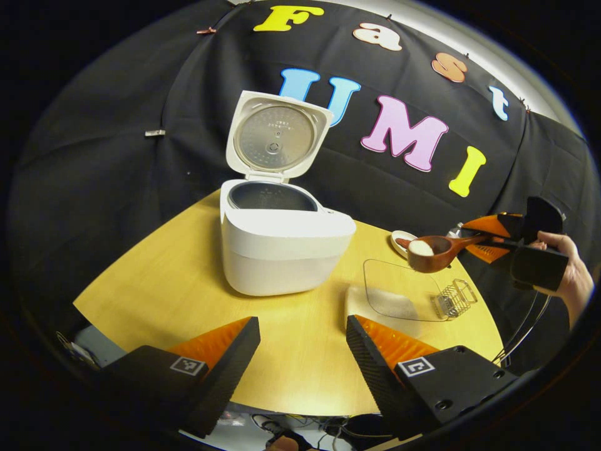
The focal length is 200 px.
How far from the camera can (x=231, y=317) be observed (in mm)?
313

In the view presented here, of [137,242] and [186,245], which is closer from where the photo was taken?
[186,245]

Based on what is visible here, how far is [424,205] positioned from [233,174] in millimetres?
926

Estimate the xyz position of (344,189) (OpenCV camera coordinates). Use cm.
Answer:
(19.2, -18.1, 85.5)

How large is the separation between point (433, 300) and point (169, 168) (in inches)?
48.54

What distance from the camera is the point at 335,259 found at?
1.181ft

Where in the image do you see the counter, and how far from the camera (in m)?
[168,294], 0.301 m

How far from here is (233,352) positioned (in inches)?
3.50

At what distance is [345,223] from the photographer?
342 millimetres

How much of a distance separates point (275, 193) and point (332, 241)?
0.929ft

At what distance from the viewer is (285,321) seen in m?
0.34

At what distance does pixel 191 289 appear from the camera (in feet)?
1.10

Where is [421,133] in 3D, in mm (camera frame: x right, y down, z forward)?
(523, -460, 668)

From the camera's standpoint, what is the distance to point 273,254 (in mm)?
291

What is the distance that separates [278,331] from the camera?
316mm

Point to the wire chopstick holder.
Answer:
(456, 297)

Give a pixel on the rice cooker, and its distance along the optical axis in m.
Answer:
(281, 241), 0.280 m

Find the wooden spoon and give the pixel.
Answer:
(437, 250)

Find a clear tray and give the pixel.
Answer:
(400, 291)

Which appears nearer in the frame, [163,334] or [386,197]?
[163,334]

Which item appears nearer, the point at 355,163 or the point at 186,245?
the point at 186,245

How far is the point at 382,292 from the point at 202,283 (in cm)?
42.3
